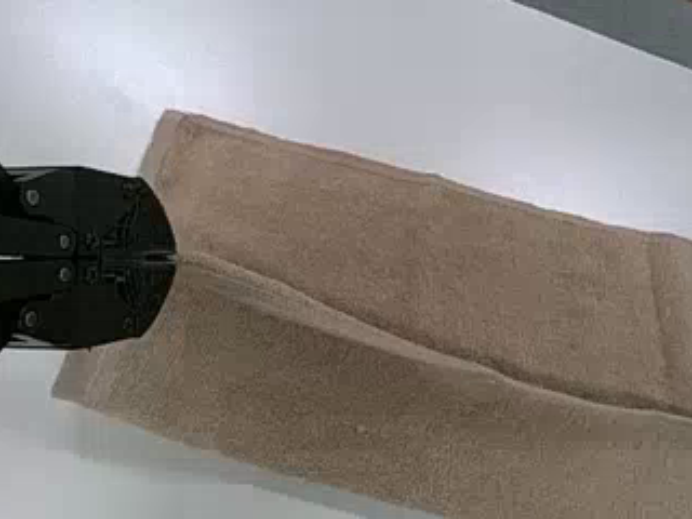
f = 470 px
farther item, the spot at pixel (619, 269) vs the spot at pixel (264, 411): The spot at pixel (619, 269).
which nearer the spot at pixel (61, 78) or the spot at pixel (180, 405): The spot at pixel (180, 405).
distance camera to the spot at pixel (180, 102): 13.0 inches.
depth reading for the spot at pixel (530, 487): 11.6 inches.
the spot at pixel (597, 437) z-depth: 12.2 inches.
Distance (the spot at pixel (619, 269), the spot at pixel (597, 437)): 5.1 inches.
